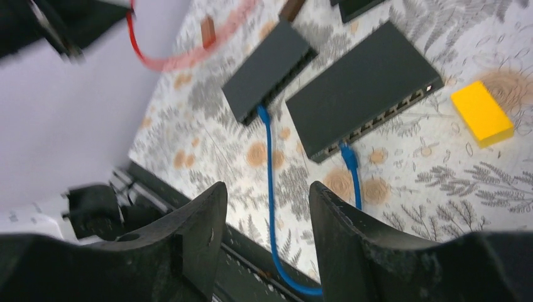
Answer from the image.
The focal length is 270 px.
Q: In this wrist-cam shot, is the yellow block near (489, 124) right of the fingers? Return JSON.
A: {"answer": true}
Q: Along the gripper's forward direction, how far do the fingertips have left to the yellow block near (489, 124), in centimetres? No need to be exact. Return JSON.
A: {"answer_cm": 8}
